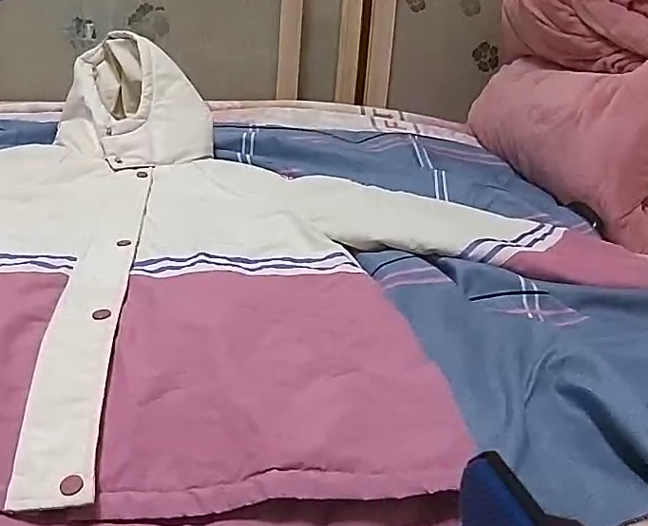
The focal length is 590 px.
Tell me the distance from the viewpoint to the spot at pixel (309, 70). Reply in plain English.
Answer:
Somewhere near 1.373 m.
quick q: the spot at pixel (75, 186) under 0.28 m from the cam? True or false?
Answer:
False.
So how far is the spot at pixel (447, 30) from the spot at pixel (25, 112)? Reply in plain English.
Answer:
About 1.017 m, straight-line.
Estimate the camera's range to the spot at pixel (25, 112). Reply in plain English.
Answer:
1.132 m from the camera.
